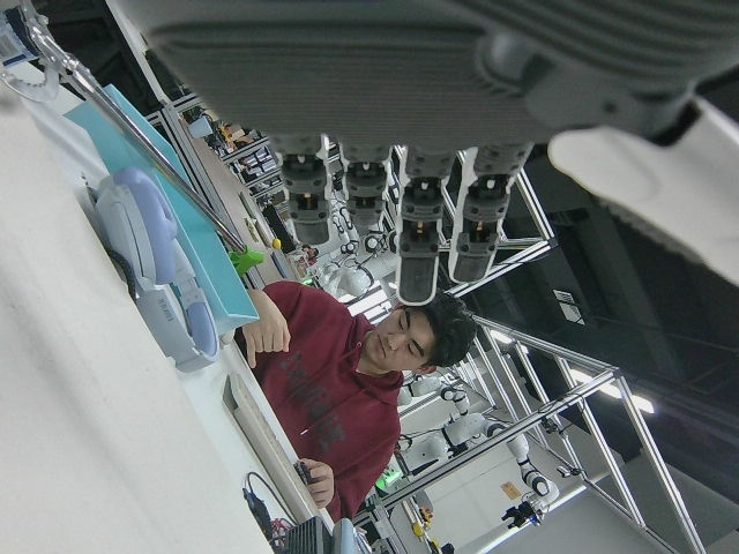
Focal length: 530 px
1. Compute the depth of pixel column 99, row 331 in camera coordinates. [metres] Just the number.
0.337
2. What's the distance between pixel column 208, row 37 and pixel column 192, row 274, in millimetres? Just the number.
559
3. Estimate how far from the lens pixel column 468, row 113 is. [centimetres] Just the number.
9.0
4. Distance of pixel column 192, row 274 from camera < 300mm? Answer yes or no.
no
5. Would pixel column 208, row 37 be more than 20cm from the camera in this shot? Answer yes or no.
no
